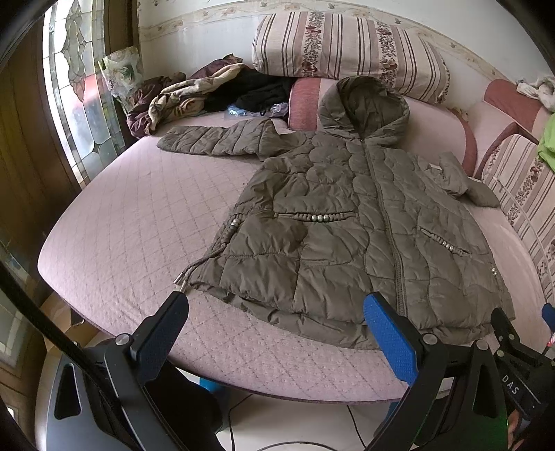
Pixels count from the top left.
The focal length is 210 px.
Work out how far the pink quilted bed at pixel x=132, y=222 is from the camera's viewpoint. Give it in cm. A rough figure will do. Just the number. 34
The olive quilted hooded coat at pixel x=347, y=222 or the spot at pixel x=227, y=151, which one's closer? olive quilted hooded coat at pixel x=347, y=222
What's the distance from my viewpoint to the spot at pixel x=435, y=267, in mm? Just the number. 248
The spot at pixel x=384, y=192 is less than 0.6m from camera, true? yep
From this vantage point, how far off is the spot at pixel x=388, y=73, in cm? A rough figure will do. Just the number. 51
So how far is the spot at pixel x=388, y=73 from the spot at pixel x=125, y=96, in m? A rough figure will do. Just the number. 1.13
